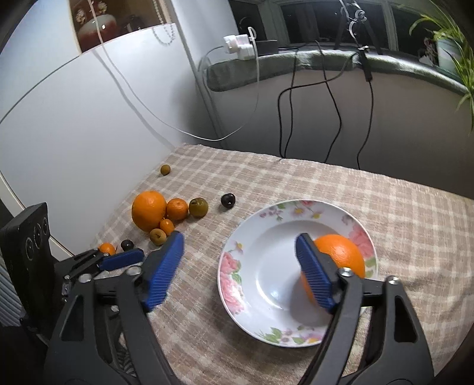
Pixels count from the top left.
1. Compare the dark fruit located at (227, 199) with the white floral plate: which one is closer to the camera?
the white floral plate
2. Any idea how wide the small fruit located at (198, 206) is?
3.3 cm
